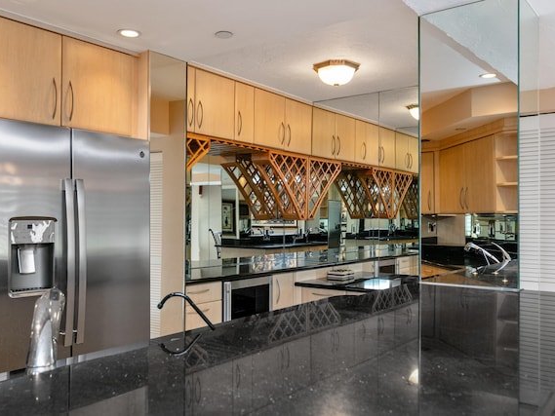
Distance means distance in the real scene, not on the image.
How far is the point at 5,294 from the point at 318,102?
3.31m

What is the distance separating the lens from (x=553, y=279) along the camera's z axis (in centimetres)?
417

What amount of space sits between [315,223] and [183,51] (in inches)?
86.6

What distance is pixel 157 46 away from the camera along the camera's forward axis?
2944 mm

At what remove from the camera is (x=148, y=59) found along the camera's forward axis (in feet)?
9.89

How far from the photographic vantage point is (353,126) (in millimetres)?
4871

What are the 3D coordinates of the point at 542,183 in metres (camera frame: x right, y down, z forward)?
(2.38, -0.22, 4.31)

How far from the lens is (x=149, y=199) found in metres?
2.98

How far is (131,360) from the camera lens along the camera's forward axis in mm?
1160

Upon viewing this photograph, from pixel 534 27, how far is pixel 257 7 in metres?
1.37

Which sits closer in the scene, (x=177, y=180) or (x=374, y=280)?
(x=177, y=180)

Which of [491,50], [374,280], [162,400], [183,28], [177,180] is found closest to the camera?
[162,400]

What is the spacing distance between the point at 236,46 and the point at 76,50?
920 millimetres

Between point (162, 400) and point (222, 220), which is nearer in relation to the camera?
point (162, 400)

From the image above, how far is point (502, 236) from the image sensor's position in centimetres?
219

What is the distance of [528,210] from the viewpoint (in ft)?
7.59

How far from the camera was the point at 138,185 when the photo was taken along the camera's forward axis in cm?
288

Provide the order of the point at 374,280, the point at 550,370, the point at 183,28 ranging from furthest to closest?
the point at 374,280 > the point at 183,28 > the point at 550,370

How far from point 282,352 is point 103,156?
1896 mm

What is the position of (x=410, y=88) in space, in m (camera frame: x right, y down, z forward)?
(1.13, -1.03, 4.10)

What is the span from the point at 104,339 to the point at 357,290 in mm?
1977

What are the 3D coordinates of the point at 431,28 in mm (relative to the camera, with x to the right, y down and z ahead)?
(742, -864, 2312)

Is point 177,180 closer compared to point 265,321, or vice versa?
point 265,321
